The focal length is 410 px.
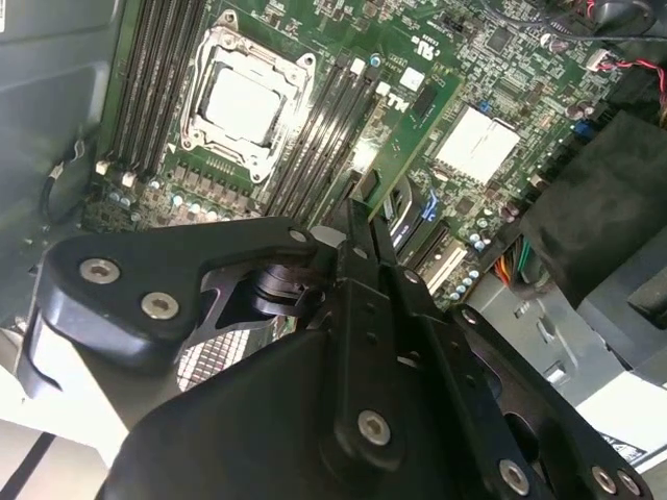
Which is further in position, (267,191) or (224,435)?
(267,191)

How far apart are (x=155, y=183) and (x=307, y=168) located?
4.67 inches

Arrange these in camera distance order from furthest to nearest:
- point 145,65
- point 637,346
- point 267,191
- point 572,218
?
point 267,191
point 145,65
point 572,218
point 637,346

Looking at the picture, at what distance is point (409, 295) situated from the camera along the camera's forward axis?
12.2cm

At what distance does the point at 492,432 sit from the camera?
0.07 meters

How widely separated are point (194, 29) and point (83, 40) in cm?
6.4

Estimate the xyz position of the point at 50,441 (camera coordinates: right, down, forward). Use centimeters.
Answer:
(-94.4, 65.2, 136.8)

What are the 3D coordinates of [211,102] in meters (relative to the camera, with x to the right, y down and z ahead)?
(-0.084, -0.100, 0.284)

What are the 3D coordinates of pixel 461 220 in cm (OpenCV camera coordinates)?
(10.3, -2.1, 33.1)

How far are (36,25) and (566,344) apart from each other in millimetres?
336

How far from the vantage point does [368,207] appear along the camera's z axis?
168mm

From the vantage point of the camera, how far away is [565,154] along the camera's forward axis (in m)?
0.29

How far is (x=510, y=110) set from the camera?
28.3 centimetres

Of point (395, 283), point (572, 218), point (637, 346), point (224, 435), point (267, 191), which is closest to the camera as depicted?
point (224, 435)

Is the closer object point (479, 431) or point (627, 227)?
point (479, 431)

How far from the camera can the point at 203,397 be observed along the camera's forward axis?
65 mm

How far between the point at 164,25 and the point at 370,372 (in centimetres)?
27.5

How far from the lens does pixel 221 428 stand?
6.1 cm

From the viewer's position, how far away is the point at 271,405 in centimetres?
6.9

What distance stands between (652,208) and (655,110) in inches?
2.93

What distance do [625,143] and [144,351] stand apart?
27.8 cm

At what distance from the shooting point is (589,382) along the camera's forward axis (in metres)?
0.23
